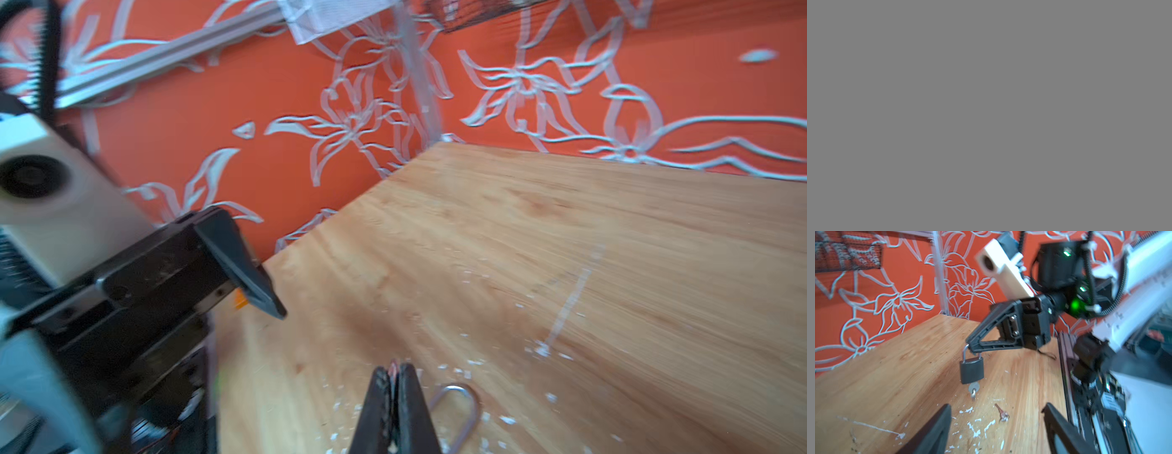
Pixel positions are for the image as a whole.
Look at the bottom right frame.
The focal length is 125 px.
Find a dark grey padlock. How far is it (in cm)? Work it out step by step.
Pixel: (972, 369)
Opposite edges: (959, 364), (983, 362)
Size in pixels = √((983 − 959)² + (364 − 362)²) = 24 px
True size ≈ 3.1 cm
Depth = focal length × true size ÷ size in pixels = 125 × 3.1 ÷ 24 = 16.1 cm
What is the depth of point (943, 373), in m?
0.408
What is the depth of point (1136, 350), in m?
0.564
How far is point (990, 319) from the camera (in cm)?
16.9
